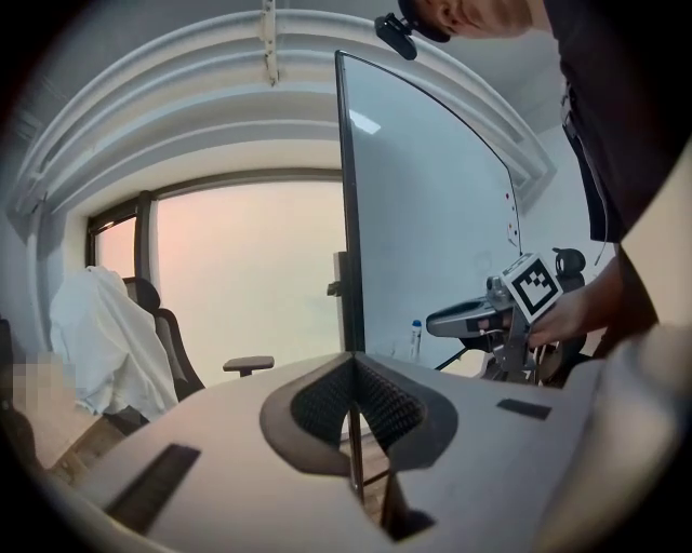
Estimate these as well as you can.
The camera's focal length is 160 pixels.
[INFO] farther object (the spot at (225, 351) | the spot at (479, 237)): The spot at (225, 351).
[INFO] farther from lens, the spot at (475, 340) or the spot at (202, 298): The spot at (202, 298).
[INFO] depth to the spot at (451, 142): 15 in.
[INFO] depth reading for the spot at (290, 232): 40 in.
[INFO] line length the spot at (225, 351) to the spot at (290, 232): 37 in.
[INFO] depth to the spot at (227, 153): 25 in.
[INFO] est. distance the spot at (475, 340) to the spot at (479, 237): 16 in.
